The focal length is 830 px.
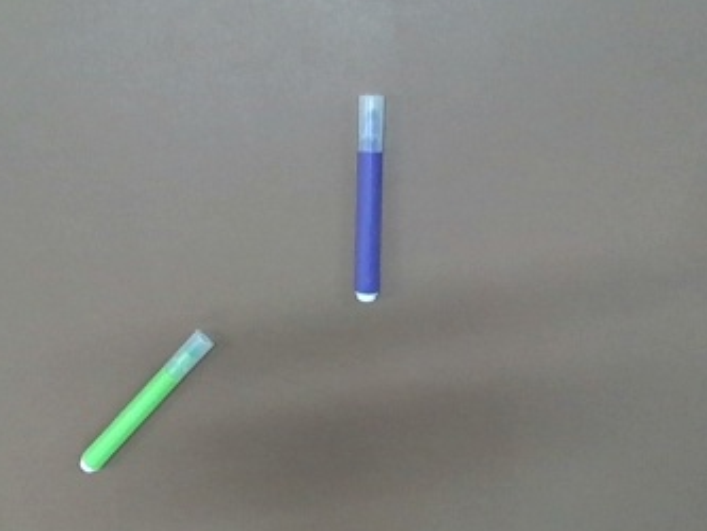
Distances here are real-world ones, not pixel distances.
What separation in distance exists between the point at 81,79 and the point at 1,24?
62 millimetres

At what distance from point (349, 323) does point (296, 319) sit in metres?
0.036

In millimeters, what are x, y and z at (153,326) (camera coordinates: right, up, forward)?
(-137, -42, 557)

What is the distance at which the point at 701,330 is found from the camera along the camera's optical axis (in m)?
0.556

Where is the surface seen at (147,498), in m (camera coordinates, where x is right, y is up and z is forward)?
(-0.150, -0.169, 0.587)

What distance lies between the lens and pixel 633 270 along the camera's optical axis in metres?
0.547

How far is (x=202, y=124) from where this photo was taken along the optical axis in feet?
1.726

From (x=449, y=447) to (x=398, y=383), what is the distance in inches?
2.31

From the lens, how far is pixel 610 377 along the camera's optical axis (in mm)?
564

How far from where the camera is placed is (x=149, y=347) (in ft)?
1.840

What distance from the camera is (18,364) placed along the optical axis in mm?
565

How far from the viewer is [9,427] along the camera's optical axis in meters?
0.576

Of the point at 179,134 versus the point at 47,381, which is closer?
the point at 179,134

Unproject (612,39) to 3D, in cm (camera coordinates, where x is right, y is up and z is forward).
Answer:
(15.6, 13.7, 51.4)

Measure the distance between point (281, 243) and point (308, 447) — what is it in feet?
0.482

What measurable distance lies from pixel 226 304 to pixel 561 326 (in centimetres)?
22.4

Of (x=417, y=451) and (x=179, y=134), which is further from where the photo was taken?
(x=417, y=451)

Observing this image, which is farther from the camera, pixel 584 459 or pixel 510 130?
pixel 584 459

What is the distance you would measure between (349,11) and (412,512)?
34.4 centimetres

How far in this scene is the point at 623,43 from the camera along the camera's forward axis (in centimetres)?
51.5

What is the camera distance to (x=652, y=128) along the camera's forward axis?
0.526 m
